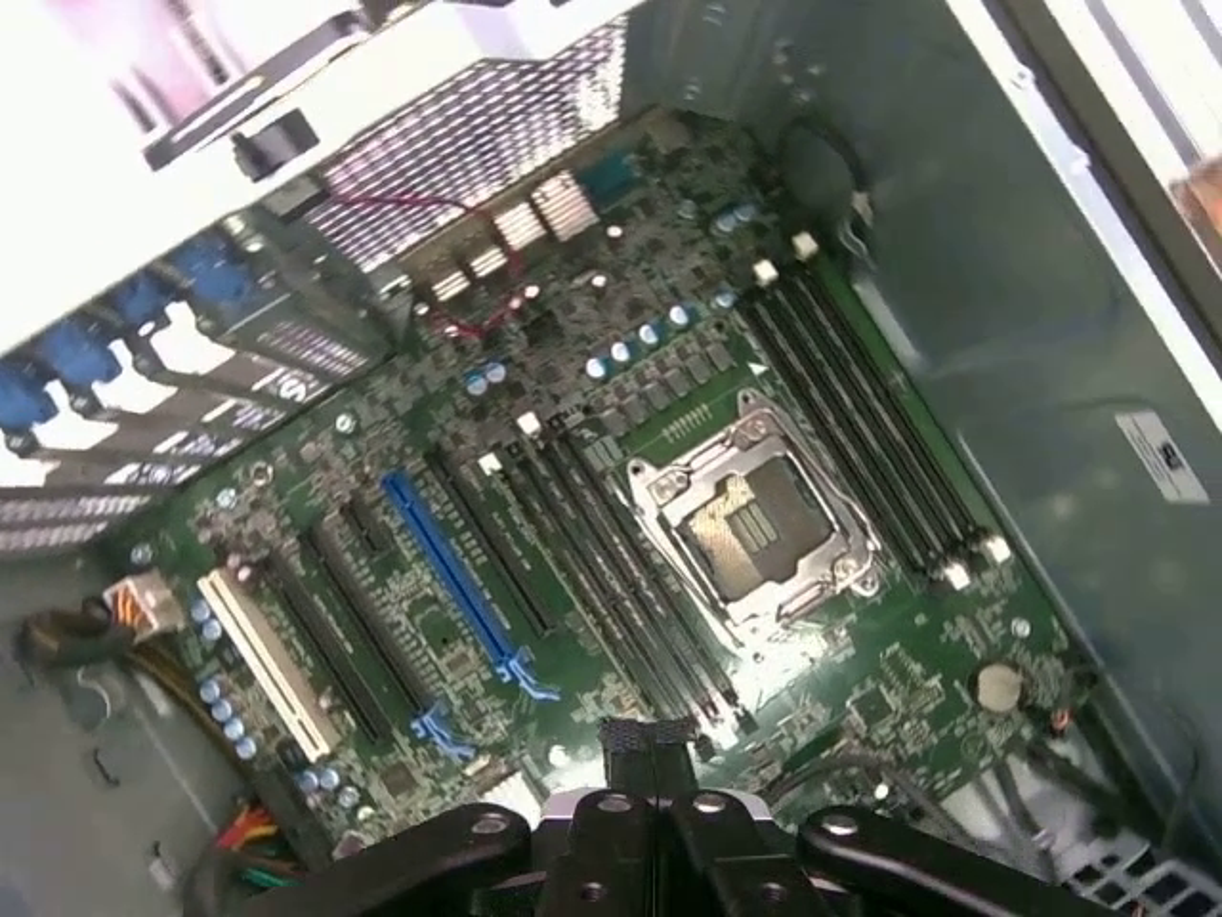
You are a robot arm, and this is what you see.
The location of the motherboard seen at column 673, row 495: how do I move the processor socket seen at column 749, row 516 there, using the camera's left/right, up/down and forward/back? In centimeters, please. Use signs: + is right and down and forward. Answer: [-3.3, -0.9, -0.6]
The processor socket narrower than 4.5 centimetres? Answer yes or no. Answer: no
